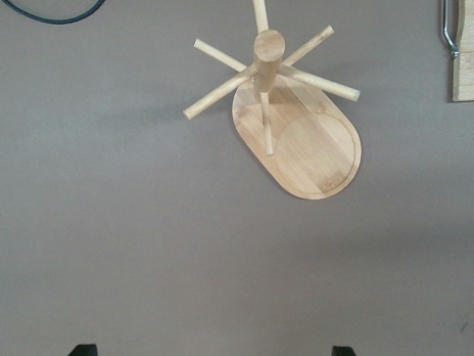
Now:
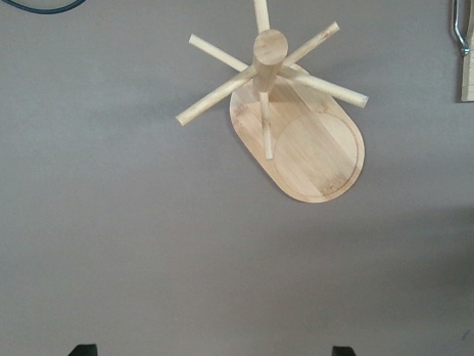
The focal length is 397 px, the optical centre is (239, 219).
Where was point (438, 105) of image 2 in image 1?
[431, 105]
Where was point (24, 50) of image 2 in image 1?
[38, 58]
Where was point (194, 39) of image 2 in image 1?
[199, 43]
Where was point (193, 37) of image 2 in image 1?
[198, 41]
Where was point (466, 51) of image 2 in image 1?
[455, 54]
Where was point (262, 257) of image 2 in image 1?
[264, 252]
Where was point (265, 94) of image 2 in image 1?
[265, 94]
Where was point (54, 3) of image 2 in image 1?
[67, 14]
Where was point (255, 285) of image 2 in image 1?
[258, 280]
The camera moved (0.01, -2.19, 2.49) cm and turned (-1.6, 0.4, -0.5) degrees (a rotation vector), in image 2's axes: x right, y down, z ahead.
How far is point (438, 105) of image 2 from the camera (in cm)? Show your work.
In image 1: (431, 105)
Lens distortion: small
Without the rotation = (431, 105) rotated by (1.6, -0.4, 0.5) degrees = (430, 95)
Disparity in y = 95 - 105 = -10 px
Pixels from centre = 95 - 219 = -124 px
Depth = (focal length * move down - pixels from centre * move ahead) / disparity = (397 * (-2.19) - (-124) * 2.49) / (-10) = (-869.43 - (-308.76)) / (-10) = -560.67 / (-10) = 56.1 cm
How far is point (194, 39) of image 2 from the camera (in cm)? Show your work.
In image 1: (199, 43)
Lens distortion: small
Without the rotation = (199, 43) rotated by (1.6, -0.4, 0.5) degrees = (197, 29)
Disparity in y = 29 - 39 = -10 px
Pixels from centre = 29 - 219 = -190 px
Depth = (focal length * move down - pixels from centre * move ahead) / disparity = (397 * (-2.19) - (-190) * 2.49) / (-10) = (-869.43 - (-473.1)) / (-10) = -396.33 / (-10) = 39.6 cm
